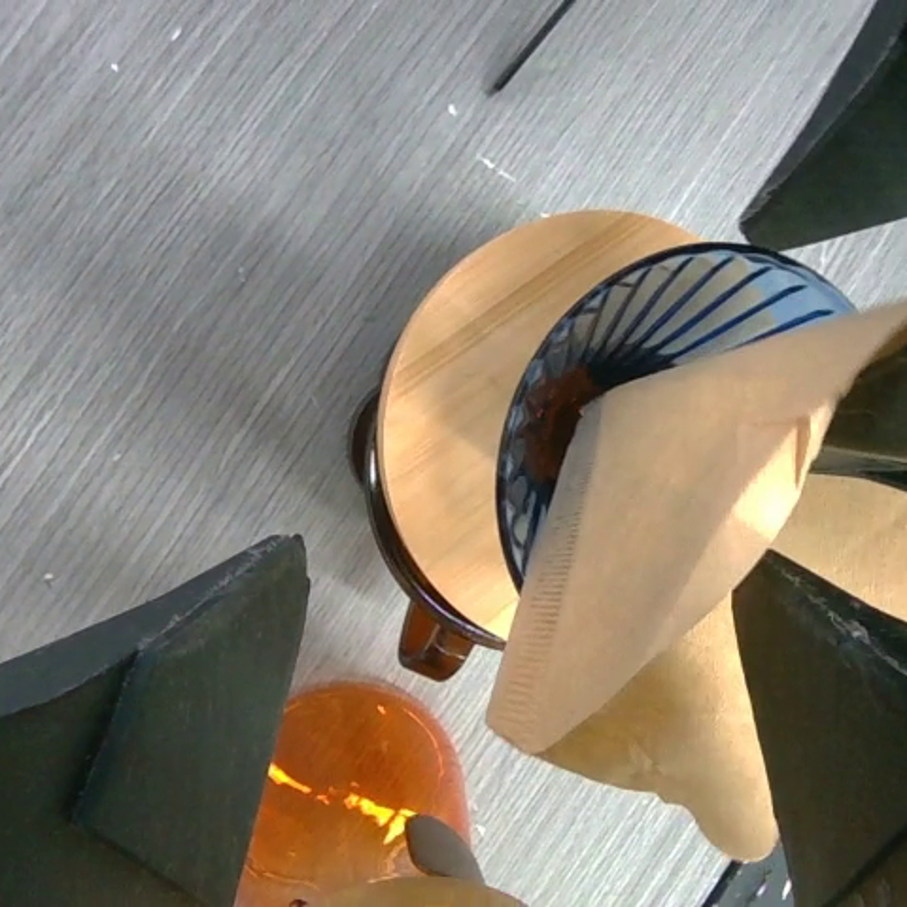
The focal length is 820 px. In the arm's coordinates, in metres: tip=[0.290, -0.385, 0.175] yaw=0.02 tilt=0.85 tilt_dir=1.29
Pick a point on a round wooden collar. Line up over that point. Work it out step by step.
Round wooden collar: at (458, 426)
Going straight down, the gripper lands at: (504, 548)
Offset right in the picture ≈ 0.003 m
Offset up in the picture ≈ 0.022 m
Picture right, in the arm's axes = (cos(yaw), sin(yaw)) = (cos(0.02), sin(0.02)) = (1.000, 0.020)
Picture up, in the arm's axes = (-sin(yaw), cos(yaw)) = (-0.020, 1.000)
Move = offset right * picture right + offset up * picture up = 0.003 * (1.000, 0.020) + 0.022 * (-0.020, 1.000) = (0.003, 0.022) m
Goal = tip + move = (0.290, -0.385) + (0.003, 0.022) = (0.293, -0.363) m
Distance to move = sqrt(0.003^2 + 0.022^2) = 0.022 m
Lined up to begin with (within 0.02 m)? 0.022 >= 0.02, so no
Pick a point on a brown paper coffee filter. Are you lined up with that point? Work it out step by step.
Brown paper coffee filter: at (677, 513)
Going straight down, the gripper lands at: (504, 548)
Offset right in the picture ≈ 0.018 m
Offset up in the picture ≈ 0.011 m
Picture right, in the arm's axes = (cos(yaw), sin(yaw)) = (cos(0.02), sin(0.02)) = (1.000, 0.020)
Picture up, in the arm's axes = (-sin(yaw), cos(yaw)) = (-0.020, 1.000)
Move = offset right * picture right + offset up * picture up = 0.018 * (1.000, 0.020) + 0.011 * (-0.020, 1.000) = (0.018, 0.011) m
Goal = tip + move = (0.290, -0.385) + (0.018, 0.011) = (0.308, -0.374) m
Distance to move = sqrt(0.018^2 + 0.011^2) = 0.021 m
Lined up (within 0.02 m)? 0.021 >= 0.02, so no
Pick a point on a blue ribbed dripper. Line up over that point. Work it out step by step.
Blue ribbed dripper: at (656, 322)
Going straight down, the gripper lands at: (504, 548)
Offset right in the picture ≈ 0.038 m
Offset up in the picture ≈ 0.045 m
Picture right, in the arm's axes = (cos(yaw), sin(yaw)) = (cos(0.02), sin(0.02)) = (1.000, 0.020)
Picture up, in the arm's axes = (-sin(yaw), cos(yaw)) = (-0.020, 1.000)
Move = offset right * picture right + offset up * picture up = 0.038 * (1.000, 0.020) + 0.045 * (-0.020, 1.000) = (0.037, 0.046) m
Goal = tip + move = (0.290, -0.385) + (0.037, 0.046) = (0.327, -0.339) m
Distance to move = sqrt(0.037^2 + 0.046^2) = 0.059 m
Lined up to begin with (within 0.02 m)? 0.059 >= 0.02, so no
